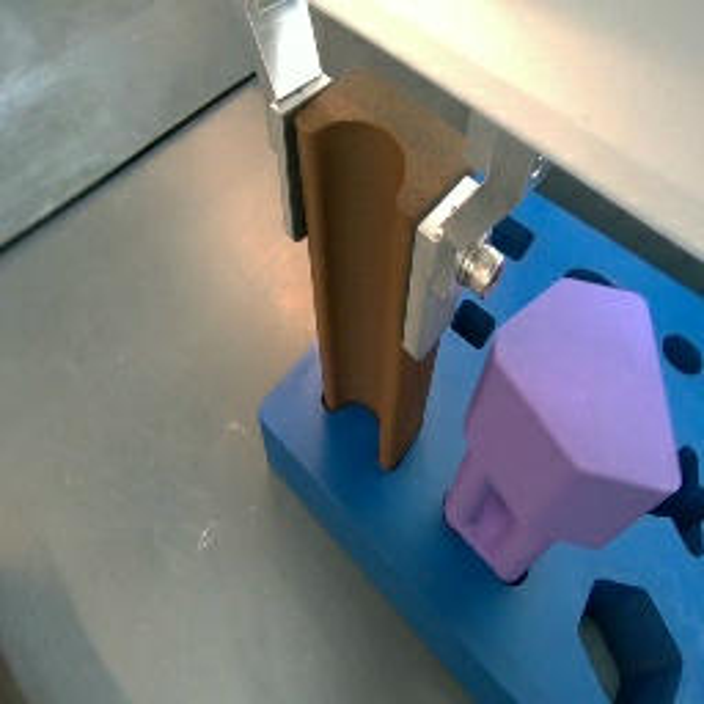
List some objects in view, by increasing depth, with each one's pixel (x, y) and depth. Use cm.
1. purple plastic block: [567, 427]; 11.6 cm
2. blue board with holes: [625, 622]; 21.0 cm

